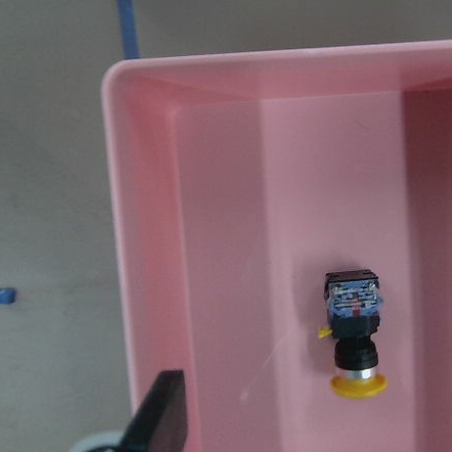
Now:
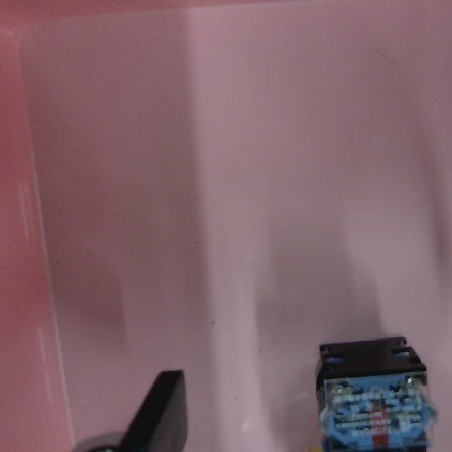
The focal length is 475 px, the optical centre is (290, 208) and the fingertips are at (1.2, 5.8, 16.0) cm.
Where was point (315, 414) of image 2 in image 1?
[323, 306]
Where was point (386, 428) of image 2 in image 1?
[358, 307]
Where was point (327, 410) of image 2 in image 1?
[330, 298]
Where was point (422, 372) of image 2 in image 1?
[376, 279]
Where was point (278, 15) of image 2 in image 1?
[306, 103]
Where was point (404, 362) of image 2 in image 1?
[368, 276]
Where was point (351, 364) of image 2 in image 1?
[342, 277]
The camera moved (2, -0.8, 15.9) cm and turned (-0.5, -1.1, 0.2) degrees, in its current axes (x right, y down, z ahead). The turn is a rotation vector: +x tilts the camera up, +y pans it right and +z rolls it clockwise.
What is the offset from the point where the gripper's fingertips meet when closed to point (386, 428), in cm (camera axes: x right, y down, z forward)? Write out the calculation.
Same point in image 1: (358, 307)
Lens distortion: small
Corrected for the turn = (358, 307) rotated by (0.5, 1.1, -0.2) degrees = (368, 303)
Shift in y = 303 - 428 = -125 px
Pixels from centre = 303 - 208 = 95 px
Depth = (focal length · move down - pixels from centre · move ahead) / shift = (475 · (-0.8) - 95 · 15.9) / (-125) = (-380 - 1510.5) / (-125) = -1890.5 / (-125) = 15.1 cm
Right of the camera = (x - centre x) · depth / focal length = (386 - 290) · 15.1 / 475 = 3.1 cm
Down from the camera = (y - centre y) · depth / focal length = (428 - 208) · 15.1 / 475 = 7.0 cm
From the fingertips = (right, down, depth) - fingertips = (3.1, 7.0, 15.1) - (1.2, 5.8, 16.0) = (1.9, 1.2, -0.9) cm
Between the fingers? maybe
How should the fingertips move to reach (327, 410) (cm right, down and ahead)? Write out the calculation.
Same point in image 1: (330, 298)
Lens distortion: small
Corrected for the turn = (330, 298) rotated by (0.5, 1.1, -0.2) degrees = (339, 294)
Shift in y = 294 - 410 = -116 px
Pixels from centre = 294 - 208 = 86 px
Depth = (focal length · move down - pixels from centre · move ahead) / shift = (475 · (-0.8) - 86 · 15.9) / (-116) = (-380 - 1367.4) / (-116) = -1747.4 / (-116) = 15.1 cm
Right of the camera = (x - centre x) · depth / focal length = (327 - 290) · 15.1 / 475 = 1.2 cm
Down from the camera = (y - centre y) · depth / focal length = (410 - 208) · 15.1 / 475 = 6.4 cm
From the fingertips = (right, down, depth) - fingertips = (1.2, 6.4, 15.1) - (1.2, 5.8, 16.0) = (0.0, 0.6, -0.9) cm
Between the fingers? yes
